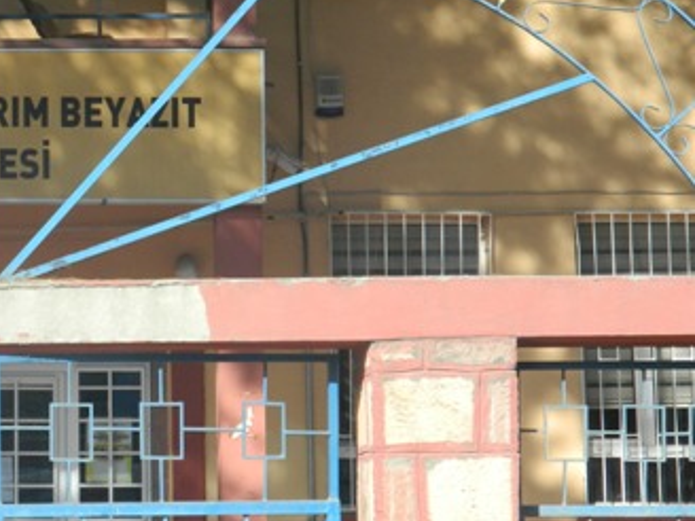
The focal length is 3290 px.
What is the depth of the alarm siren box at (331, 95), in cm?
2242.5
